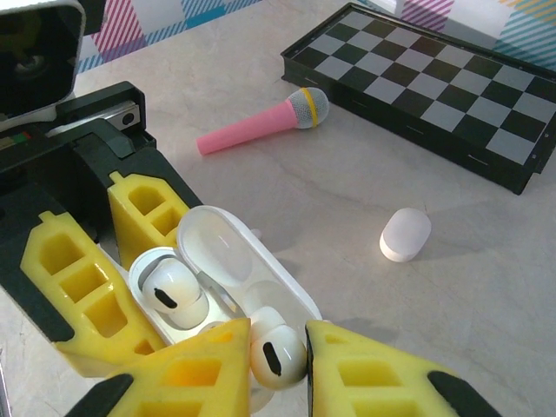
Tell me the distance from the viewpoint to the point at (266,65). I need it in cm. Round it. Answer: 55 cm
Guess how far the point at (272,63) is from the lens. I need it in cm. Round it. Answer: 55 cm
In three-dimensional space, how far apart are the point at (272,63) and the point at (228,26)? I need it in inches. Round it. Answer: 6 in
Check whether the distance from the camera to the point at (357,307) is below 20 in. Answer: yep
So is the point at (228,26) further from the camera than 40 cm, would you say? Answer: yep
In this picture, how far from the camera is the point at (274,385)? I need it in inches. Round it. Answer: 3 in
